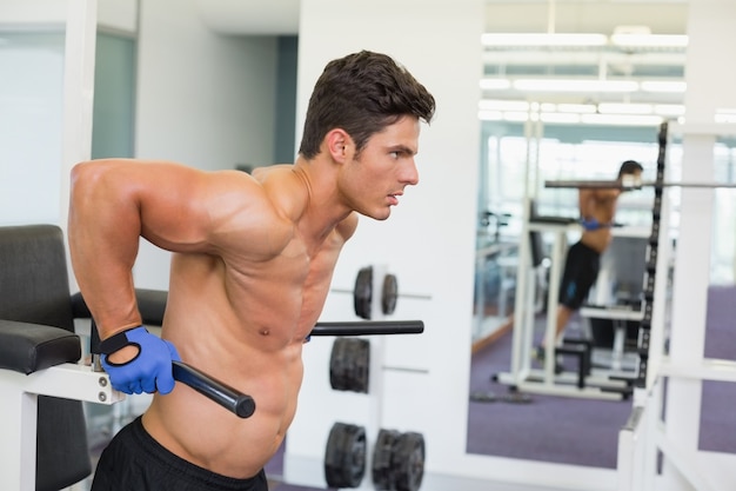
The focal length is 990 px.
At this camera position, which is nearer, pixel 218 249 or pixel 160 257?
pixel 218 249

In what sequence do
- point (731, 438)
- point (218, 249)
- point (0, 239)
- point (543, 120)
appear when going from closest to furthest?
1. point (218, 249)
2. point (0, 239)
3. point (731, 438)
4. point (543, 120)

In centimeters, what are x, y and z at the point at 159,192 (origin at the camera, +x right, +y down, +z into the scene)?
(-30, -8, 143)

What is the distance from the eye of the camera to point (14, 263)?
2389 mm

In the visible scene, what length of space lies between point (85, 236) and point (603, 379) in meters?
4.59

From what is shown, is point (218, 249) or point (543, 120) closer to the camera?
point (218, 249)

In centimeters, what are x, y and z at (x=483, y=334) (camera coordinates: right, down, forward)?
(61, 47, 526)

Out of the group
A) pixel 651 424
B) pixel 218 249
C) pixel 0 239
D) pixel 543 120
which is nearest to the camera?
pixel 218 249

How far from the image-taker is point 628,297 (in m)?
5.79

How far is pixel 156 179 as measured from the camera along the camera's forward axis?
143 centimetres

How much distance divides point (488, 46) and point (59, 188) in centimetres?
208

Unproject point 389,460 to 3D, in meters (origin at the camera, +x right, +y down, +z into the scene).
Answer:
(0.07, 0.74, 3.41)

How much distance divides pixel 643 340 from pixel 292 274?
1969 millimetres

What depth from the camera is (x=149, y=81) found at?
187 inches

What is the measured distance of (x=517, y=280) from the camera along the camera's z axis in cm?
521

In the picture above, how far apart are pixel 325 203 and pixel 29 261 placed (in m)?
1.14

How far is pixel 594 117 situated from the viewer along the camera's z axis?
15.1ft

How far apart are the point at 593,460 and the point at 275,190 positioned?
319 cm

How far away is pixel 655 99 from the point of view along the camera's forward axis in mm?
4566

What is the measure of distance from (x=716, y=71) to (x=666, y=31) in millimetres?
562

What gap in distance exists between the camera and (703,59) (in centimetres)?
363

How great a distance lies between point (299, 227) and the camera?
5.29ft

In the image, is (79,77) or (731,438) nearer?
(79,77)
